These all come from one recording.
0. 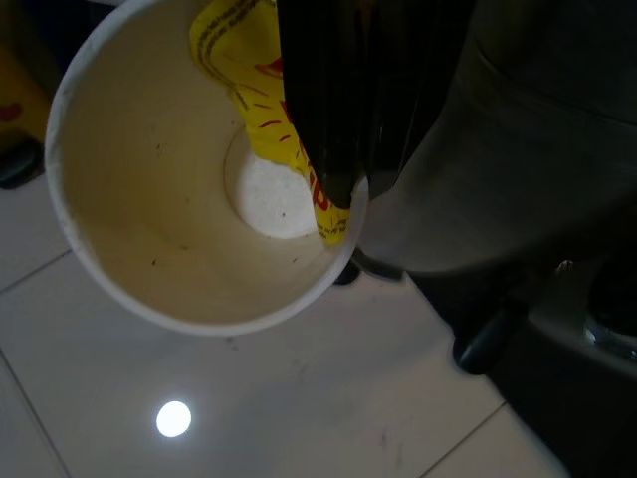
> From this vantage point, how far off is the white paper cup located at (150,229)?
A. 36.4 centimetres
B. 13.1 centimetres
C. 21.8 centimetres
B
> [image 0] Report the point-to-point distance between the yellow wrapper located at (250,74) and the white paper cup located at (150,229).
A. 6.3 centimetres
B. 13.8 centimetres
A
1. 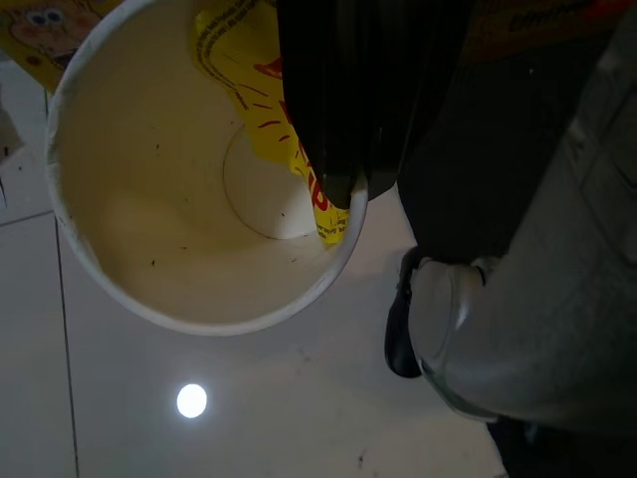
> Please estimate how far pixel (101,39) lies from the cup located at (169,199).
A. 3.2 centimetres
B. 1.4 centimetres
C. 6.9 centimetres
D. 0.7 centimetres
C
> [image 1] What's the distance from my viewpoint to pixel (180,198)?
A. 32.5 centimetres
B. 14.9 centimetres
B
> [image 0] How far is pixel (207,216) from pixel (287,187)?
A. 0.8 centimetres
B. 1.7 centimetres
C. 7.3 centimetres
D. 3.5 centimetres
D
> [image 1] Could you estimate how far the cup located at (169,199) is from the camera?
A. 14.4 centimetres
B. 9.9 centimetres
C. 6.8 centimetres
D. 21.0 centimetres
A
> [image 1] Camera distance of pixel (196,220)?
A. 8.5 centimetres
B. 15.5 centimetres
B
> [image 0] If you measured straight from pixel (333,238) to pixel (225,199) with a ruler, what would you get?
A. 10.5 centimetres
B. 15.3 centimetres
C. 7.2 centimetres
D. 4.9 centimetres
C
